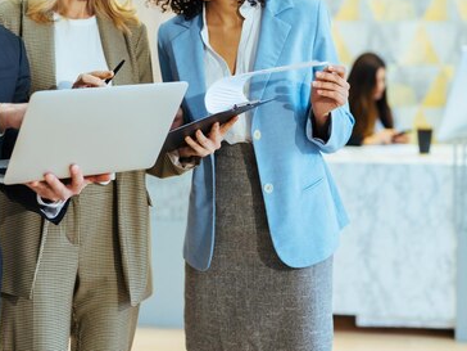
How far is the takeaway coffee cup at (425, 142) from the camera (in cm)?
431.6
